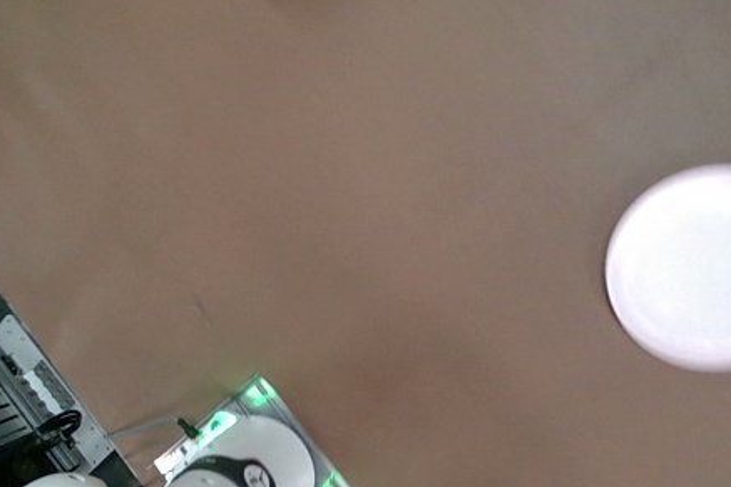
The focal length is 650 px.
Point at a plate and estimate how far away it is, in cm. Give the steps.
Position in the image: (720, 258)
Endpoints: (720, 166), (720, 370)
Size in the image = 370 − 166 = 204 px
True size ≈ 19.2 cm
Depth = focal length × true size ÷ size in the image = 650 × 19.2 ÷ 204 = 61.2 cm
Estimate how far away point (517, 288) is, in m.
0.689
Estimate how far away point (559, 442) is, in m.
0.700
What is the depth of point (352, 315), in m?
0.767
